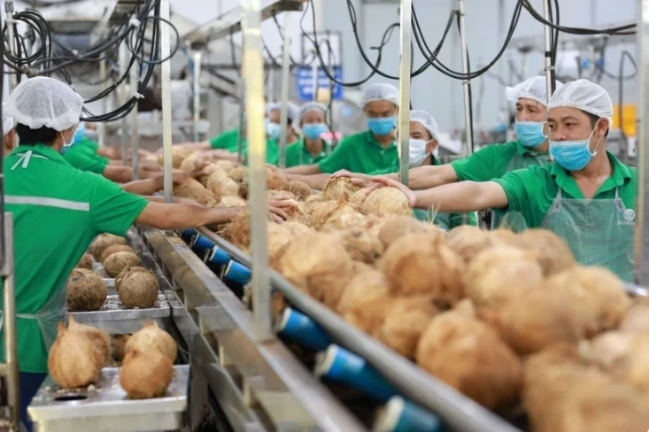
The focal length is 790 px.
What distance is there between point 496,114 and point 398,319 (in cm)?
1502

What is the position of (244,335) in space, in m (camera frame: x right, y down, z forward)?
(-0.19, 0.28, 1.86)

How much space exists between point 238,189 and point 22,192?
4.55 ft

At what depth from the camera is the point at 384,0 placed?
15.5m

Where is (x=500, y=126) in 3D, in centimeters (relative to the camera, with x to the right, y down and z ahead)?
(249, -127, 1118)

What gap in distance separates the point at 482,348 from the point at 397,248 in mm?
440

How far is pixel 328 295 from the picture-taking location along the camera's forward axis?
186 centimetres

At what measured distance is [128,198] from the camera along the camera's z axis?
2924 millimetres

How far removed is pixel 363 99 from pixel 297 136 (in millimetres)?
3378

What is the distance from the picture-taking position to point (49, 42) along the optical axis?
4602 mm

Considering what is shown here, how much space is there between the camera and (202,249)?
123 inches

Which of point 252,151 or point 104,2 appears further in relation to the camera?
point 104,2

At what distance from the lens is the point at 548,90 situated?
3.94 meters

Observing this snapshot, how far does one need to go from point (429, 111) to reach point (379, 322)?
14.0 m

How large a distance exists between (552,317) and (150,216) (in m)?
1.90

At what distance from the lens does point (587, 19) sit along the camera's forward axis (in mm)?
15852

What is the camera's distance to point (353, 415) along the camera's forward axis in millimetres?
1485

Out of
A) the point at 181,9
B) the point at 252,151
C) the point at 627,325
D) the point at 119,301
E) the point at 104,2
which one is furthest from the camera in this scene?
the point at 181,9

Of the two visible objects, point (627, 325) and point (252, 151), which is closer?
point (627, 325)

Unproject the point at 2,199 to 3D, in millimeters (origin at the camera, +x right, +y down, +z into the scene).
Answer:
(-905, -46, 2219)

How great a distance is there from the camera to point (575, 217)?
335cm

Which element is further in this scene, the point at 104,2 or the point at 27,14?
the point at 104,2

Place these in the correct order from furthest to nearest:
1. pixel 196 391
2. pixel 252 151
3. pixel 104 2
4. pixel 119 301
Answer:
pixel 104 2 > pixel 119 301 > pixel 196 391 > pixel 252 151
